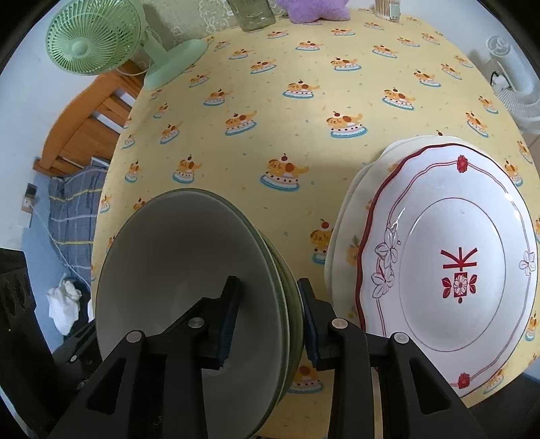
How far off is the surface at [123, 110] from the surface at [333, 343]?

Approximately 803mm

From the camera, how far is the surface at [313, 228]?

Approximately 165mm

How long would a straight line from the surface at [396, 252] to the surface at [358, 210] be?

Approximately 35mm

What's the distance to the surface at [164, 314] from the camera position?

Approximately 125mm

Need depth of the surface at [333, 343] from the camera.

Approximately 70mm

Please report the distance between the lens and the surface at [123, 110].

Approximately 488mm

